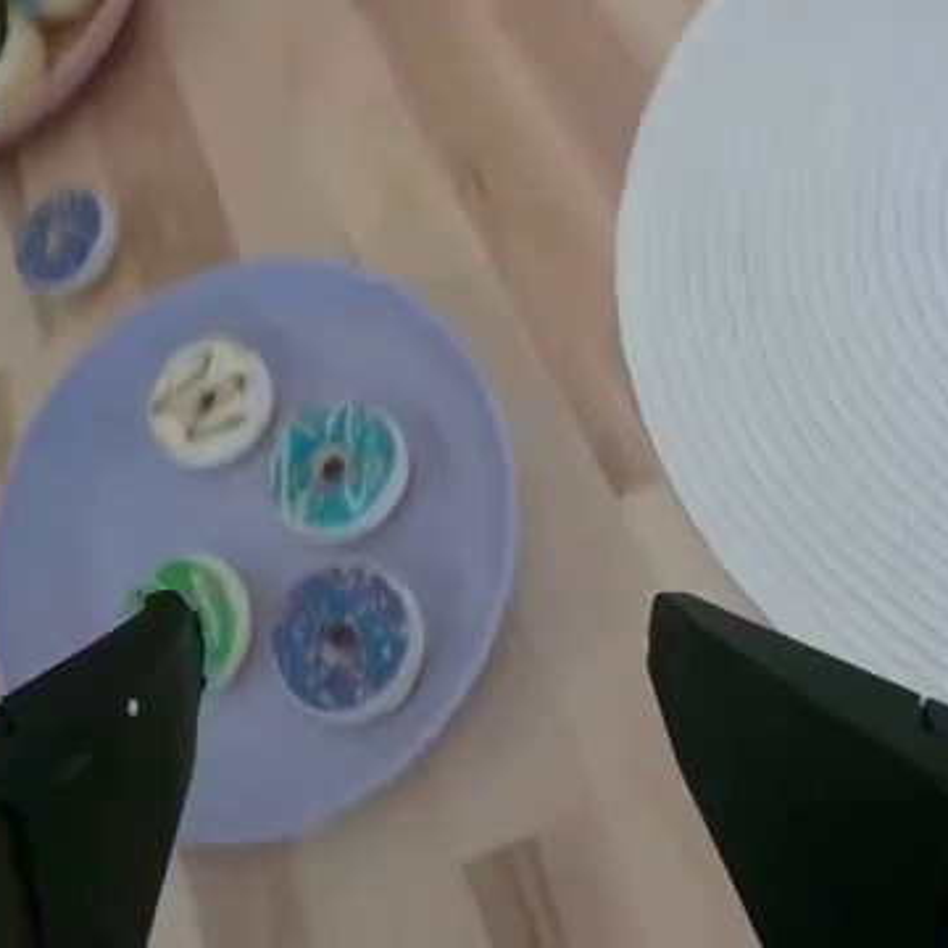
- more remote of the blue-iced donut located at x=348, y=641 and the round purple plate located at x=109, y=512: round purple plate
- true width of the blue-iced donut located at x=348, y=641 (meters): 0.05
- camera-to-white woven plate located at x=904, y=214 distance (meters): 0.26
